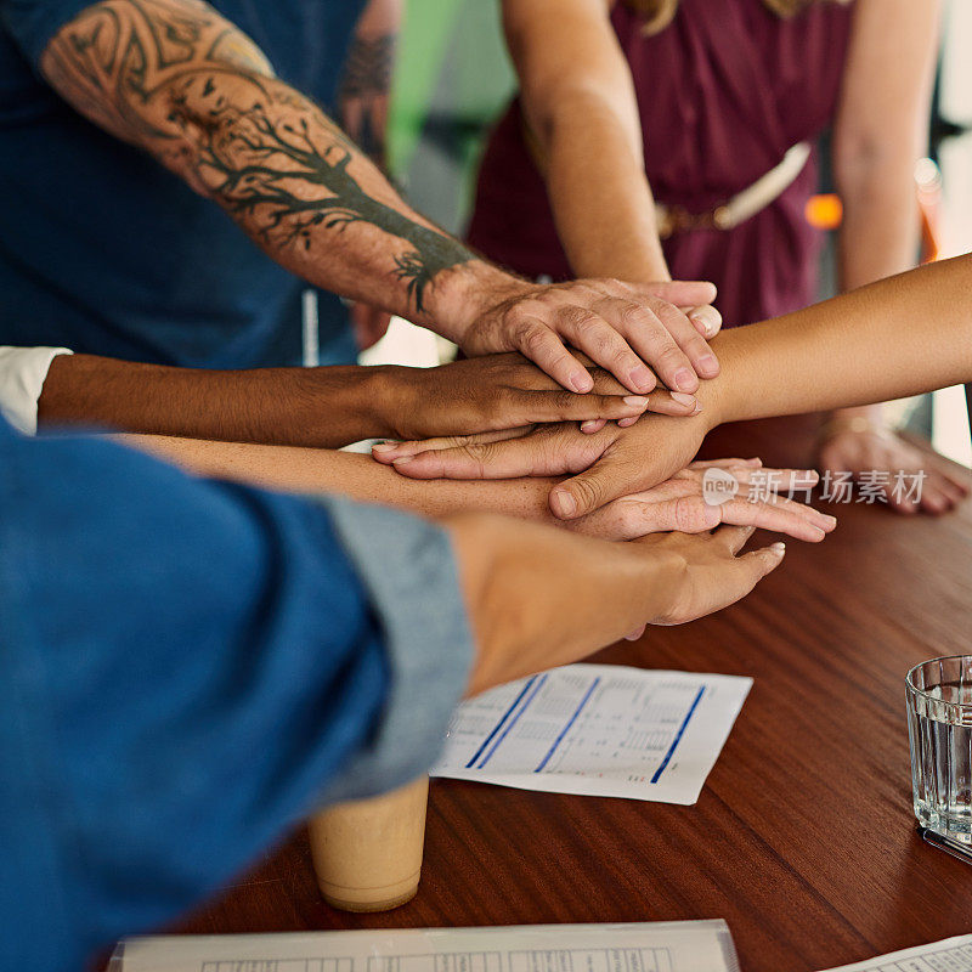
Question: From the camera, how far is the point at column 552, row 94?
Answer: about 192.0 centimeters

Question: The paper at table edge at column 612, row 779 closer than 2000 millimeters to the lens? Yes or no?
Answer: yes

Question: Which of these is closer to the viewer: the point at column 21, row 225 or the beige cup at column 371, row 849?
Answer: the beige cup at column 371, row 849

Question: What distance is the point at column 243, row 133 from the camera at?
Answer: about 165.7 centimeters

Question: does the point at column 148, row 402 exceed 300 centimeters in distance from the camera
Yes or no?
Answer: no

